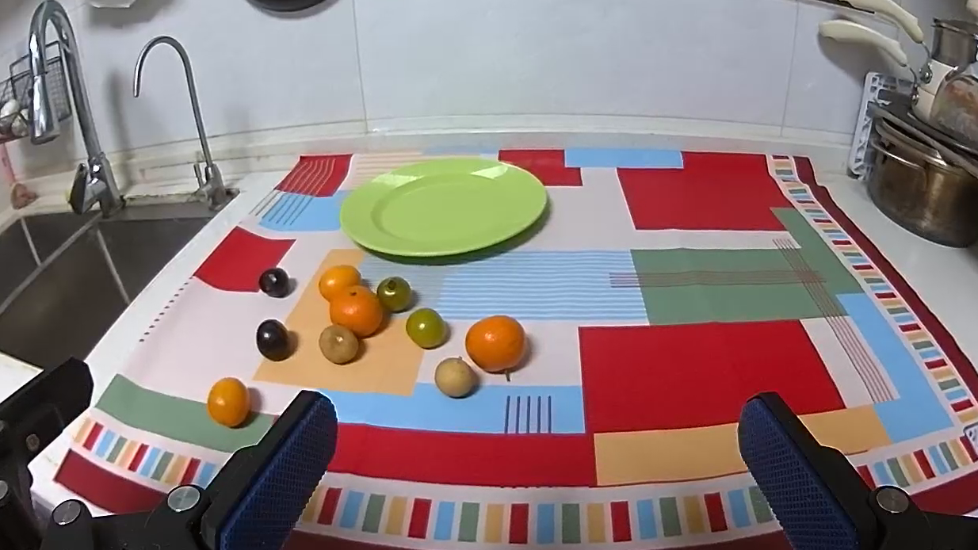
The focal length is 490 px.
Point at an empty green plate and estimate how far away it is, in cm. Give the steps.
Location: (444, 208)
Edges: (340, 225), (547, 192)
Span in pixels = √((547 − 340)² + (225 − 192)²) = 210 px
Actual span ≈ 21.7 cm
Distance = focal length × actual span ÷ span in pixels = 490 × 21.7 ÷ 210 = 50.6 cm
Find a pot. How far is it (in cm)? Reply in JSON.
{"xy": [923, 192], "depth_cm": 45.5}
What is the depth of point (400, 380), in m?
0.314
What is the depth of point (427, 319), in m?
0.335
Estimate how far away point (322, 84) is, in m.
0.596
